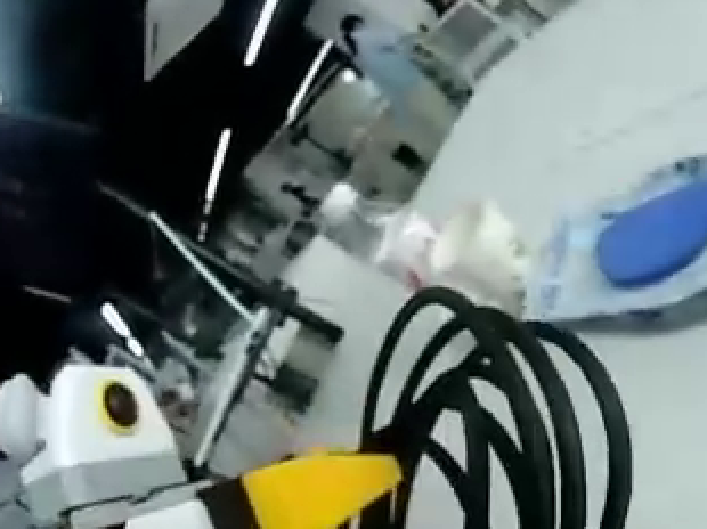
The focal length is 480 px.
Depth of the spot at pixel (279, 169) minus depth of the spot at pixel (689, 500)? Answer in a sentence.
Depth difference is 551 cm.
Less than 20 cm from the camera: is that where the spot at pixel (612, 192) is? Answer yes or no.
no
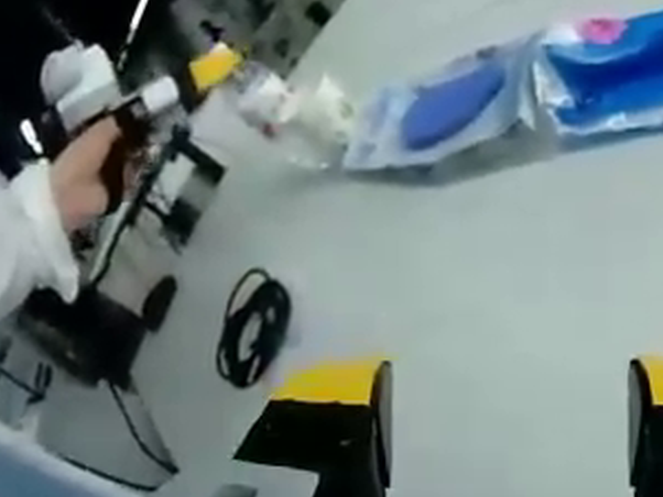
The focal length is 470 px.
Depth of the spot at pixel (567, 308) minus depth of the spot at pixel (305, 465)? Answer in a sentence.
Depth difference is 12 cm.
Less than 84 cm from the camera: is that where the spot at pixel (221, 269) is? Answer yes or no.
yes
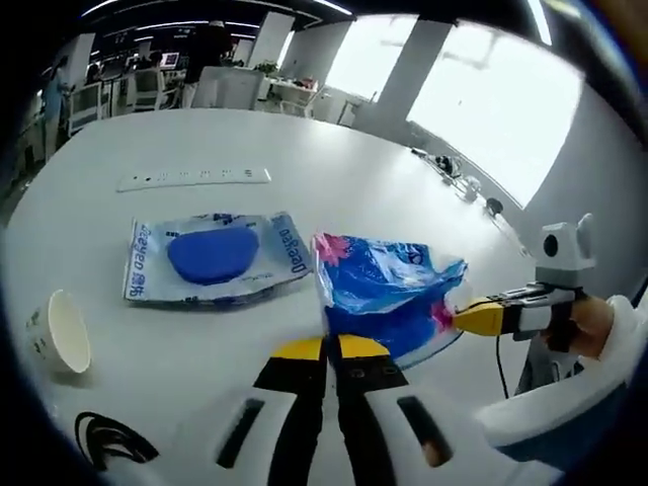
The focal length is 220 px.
Less than 35 cm from the camera: is that where the spot at pixel (200, 271) is? Answer yes or no.
yes
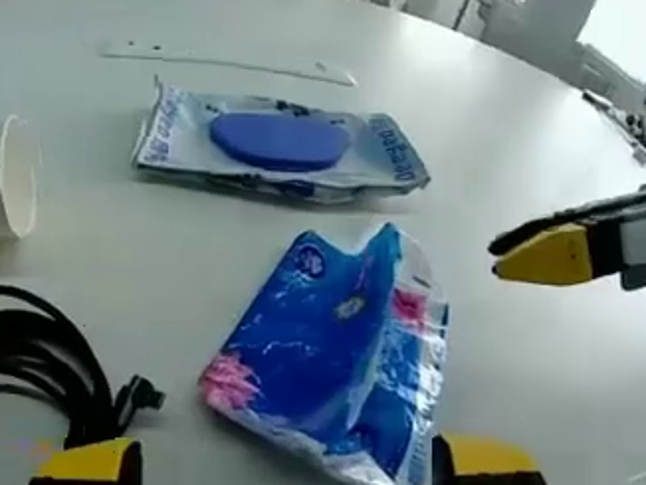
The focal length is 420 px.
Less than 40 cm from the camera: is that where the spot at pixel (377, 311) is? Answer yes or no.
yes
